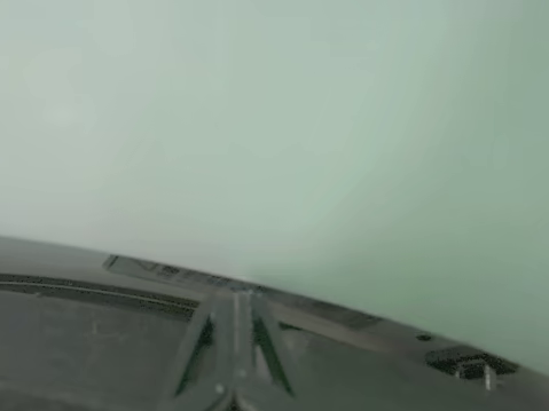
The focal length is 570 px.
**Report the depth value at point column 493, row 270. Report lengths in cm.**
12.1

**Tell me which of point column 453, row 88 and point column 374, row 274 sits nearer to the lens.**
point column 453, row 88

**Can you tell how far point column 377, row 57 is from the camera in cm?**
8.5

